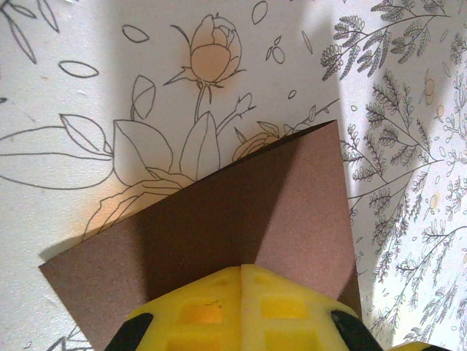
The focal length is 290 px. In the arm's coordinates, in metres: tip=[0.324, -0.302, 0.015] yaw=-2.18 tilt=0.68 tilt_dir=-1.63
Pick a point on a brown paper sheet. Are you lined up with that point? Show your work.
Brown paper sheet: pixel (271, 211)
Where the gripper would land if lowered vertically: (239, 278)
Gap right in the image ≈ 0.013 m
Gap up in the image ≈ 0.022 m
Image right, in the arm's axes = (cos(yaw), sin(yaw)) = (cos(-2.18), sin(-2.18)) = (-0.572, -0.820)
Image up, in the arm's axes = (-sin(yaw), cos(yaw)) = (0.820, -0.572)
Move = gap right · image right + gap up · image up = 0.013 · (-0.572, -0.820) + 0.022 · (0.820, -0.572) = (0.011, -0.023) m
Target = tip + move = (0.324, -0.302) + (0.011, -0.023) = (0.335, -0.325) m
Length of the move = √(0.011² + (-0.023)²) = 0.025 m
Lined up (within 0.02 m)? 0.025 ≥ 0.02, so no
